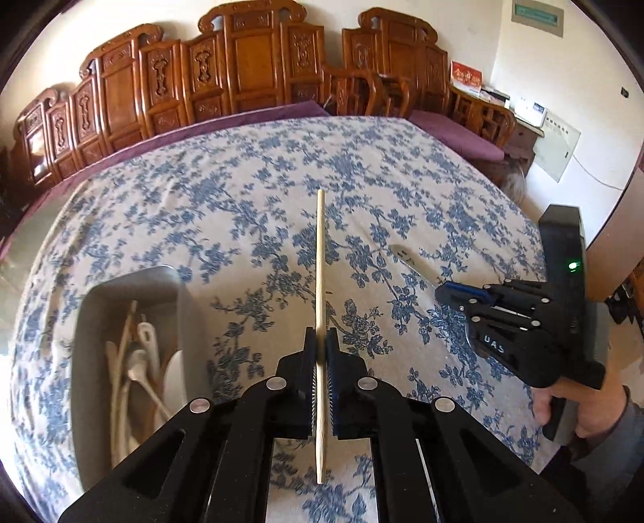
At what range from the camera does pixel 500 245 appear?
295 mm

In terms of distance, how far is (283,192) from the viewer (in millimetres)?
334

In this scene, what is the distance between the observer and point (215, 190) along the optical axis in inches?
13.38

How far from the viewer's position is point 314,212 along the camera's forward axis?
1.018 feet

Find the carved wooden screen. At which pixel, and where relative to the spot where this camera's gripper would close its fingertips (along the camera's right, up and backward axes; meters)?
(241,68), offset (-0.381, 1.008, -0.692)

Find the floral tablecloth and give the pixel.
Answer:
[250, 193]

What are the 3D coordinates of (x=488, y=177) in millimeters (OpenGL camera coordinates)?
(810, 471, -941)

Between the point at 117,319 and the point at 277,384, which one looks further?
the point at 117,319

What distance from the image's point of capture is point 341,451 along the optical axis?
0.15m

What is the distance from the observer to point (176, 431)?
5.3cm

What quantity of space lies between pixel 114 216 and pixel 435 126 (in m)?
1.21

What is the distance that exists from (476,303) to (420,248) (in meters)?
0.12

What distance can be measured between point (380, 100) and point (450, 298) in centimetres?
71.0

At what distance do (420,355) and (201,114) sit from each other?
1.29 m

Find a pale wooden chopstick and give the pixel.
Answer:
(320, 257)

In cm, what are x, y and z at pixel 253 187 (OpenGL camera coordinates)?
(-10.1, 12.8, -34.3)

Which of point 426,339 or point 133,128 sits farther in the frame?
point 133,128

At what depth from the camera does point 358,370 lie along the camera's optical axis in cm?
9.0

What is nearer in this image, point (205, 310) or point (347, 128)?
point (205, 310)

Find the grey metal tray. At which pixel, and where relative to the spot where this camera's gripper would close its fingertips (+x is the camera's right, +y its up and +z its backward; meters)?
(120, 290), offset (-0.191, 0.019, -0.047)

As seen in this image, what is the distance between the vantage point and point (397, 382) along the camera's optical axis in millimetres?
184
